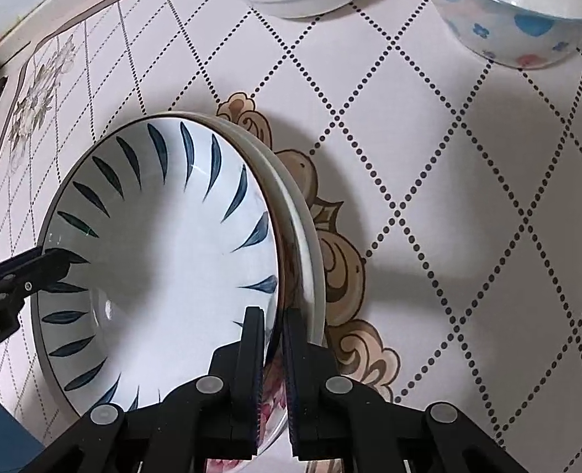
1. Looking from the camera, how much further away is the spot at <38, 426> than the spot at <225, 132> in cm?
Approximately 7.2 cm.
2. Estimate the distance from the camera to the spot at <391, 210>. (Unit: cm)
Approximately 15.9 cm.
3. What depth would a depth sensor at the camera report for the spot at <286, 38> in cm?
Approximately 19.6 cm.
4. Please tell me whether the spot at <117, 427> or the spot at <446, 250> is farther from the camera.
The spot at <446, 250>.
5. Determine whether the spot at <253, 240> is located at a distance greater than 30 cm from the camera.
No.
